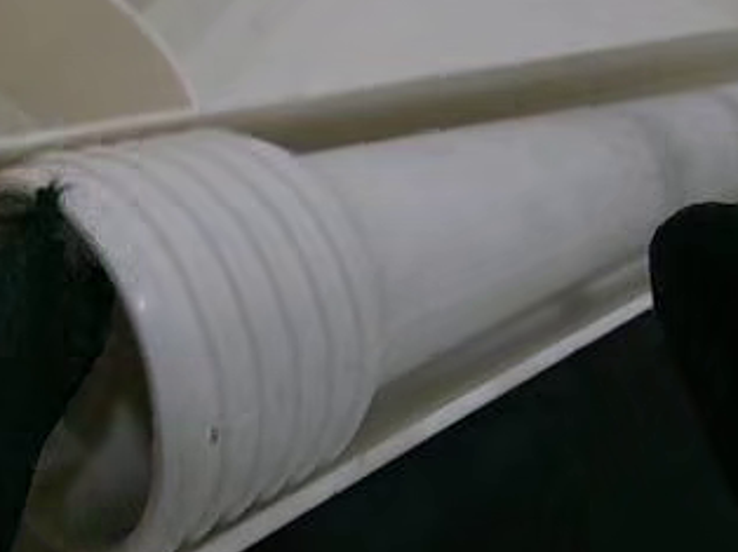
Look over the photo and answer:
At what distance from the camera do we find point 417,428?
14.8 centimetres

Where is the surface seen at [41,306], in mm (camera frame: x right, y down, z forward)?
(-27, 3, 79)

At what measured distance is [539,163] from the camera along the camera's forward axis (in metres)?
0.15

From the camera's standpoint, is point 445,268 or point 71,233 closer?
point 71,233

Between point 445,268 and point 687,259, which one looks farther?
point 445,268

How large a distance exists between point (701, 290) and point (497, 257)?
42mm

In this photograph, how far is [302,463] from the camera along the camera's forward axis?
0.346 feet

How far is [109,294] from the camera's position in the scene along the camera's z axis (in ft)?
0.29

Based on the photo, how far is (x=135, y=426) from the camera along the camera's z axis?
0.298 ft

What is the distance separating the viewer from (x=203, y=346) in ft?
0.30

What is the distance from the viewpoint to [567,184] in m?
0.15

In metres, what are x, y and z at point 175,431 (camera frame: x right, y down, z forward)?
(-0.018, 0.014, 0.089)

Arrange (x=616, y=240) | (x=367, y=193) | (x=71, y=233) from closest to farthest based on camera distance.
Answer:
(x=71, y=233) < (x=367, y=193) < (x=616, y=240)

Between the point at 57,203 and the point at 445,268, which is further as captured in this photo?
the point at 445,268

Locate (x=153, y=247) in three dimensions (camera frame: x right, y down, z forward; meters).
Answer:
(-0.021, -0.003, 0.091)

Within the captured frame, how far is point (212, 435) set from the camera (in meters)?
0.09

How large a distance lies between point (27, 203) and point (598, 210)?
0.312 ft

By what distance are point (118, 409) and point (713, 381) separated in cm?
5.5

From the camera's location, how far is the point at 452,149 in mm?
138

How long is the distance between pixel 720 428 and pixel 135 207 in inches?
2.27

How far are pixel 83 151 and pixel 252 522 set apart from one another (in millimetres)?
44

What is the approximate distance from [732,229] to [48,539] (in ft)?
0.24

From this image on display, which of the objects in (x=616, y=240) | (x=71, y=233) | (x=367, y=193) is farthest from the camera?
(x=616, y=240)
